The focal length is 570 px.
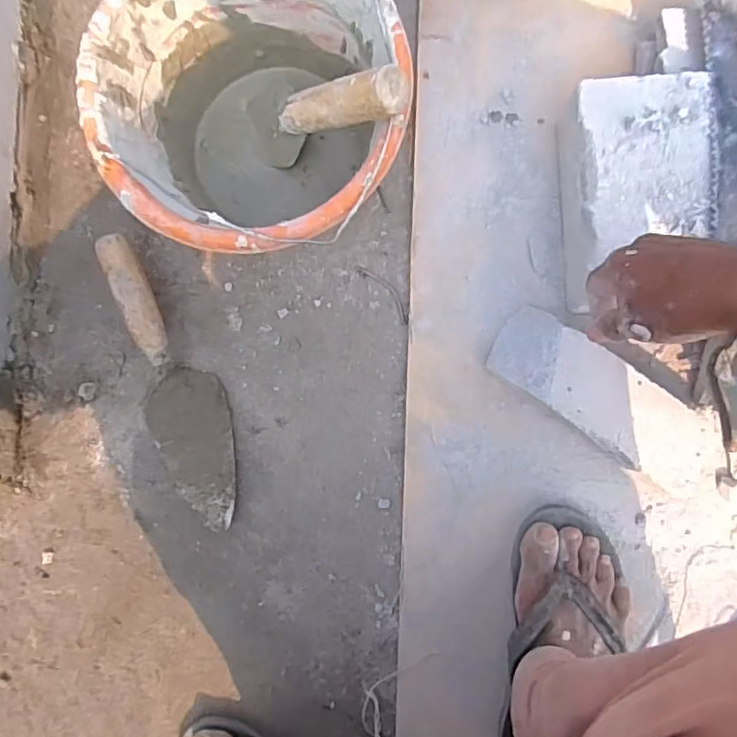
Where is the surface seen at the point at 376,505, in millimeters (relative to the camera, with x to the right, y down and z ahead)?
(8, 138, 579)

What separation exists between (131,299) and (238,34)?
27.5cm

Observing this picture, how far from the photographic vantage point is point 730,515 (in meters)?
0.550

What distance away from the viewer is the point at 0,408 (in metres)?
0.586

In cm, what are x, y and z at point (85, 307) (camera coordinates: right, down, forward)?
(-30.5, -6.5, 61.5)

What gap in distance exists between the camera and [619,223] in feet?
1.636

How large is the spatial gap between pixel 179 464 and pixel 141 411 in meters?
0.072

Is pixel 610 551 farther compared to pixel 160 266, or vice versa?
pixel 160 266

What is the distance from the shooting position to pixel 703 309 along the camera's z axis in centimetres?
33.4

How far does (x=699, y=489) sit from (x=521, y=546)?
7.18 inches

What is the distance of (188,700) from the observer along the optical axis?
58.6 centimetres

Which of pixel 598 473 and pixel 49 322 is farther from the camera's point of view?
pixel 49 322

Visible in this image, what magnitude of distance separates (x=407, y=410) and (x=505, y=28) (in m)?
0.407

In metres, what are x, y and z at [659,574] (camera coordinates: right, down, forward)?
(0.280, 0.198, 0.549)

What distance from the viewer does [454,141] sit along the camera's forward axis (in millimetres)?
585

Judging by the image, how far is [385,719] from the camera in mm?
570

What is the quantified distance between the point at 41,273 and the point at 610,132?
1.931 feet

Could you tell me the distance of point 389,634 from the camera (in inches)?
22.62

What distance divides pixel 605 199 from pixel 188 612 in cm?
57.0

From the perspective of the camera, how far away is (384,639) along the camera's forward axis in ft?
1.889
